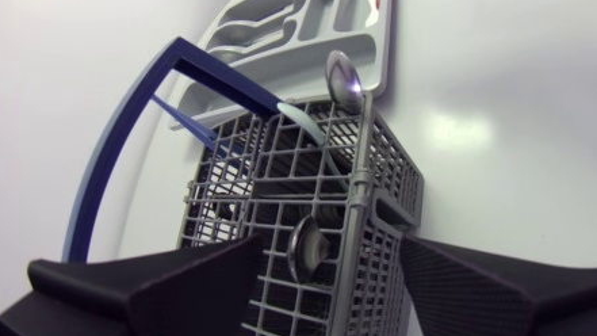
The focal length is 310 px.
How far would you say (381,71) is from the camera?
28.0 centimetres

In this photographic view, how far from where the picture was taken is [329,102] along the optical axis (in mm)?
180

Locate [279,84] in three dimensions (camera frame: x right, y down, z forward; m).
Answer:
(-0.028, -0.117, 0.422)

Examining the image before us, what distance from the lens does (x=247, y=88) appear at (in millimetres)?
177

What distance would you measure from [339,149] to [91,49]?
682 millimetres

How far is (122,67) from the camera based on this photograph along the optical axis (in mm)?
614

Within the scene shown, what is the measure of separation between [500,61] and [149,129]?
705 millimetres

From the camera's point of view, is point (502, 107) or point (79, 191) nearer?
point (79, 191)

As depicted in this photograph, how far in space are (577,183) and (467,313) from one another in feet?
0.645

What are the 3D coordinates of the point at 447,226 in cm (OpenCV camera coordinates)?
(11.7, 4.7, 21.9)

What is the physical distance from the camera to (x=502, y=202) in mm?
197

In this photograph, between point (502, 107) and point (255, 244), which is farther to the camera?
point (502, 107)

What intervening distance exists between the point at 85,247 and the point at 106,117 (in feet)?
2.007

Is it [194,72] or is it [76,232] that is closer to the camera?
[76,232]

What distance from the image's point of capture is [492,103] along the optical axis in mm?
230

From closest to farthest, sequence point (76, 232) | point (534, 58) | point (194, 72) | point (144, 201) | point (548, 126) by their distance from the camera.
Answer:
point (76, 232), point (194, 72), point (548, 126), point (534, 58), point (144, 201)

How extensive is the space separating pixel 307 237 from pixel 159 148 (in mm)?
573

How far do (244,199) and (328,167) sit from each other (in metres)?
0.058

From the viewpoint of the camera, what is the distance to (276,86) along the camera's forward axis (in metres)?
0.424

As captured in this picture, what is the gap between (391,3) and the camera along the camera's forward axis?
35.8 cm

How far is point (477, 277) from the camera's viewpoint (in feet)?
0.190

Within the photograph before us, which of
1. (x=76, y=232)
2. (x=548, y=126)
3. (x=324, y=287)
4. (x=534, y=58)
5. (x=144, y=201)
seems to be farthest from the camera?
(x=144, y=201)

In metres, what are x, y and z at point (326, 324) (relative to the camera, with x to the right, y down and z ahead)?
(0.011, 0.070, 0.125)
